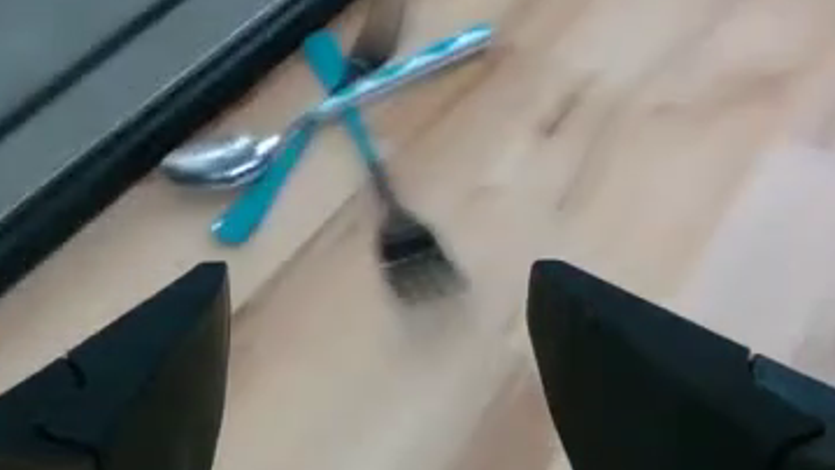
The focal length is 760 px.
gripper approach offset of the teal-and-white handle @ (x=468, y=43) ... 284 millimeters
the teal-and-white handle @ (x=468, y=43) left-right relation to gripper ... Right
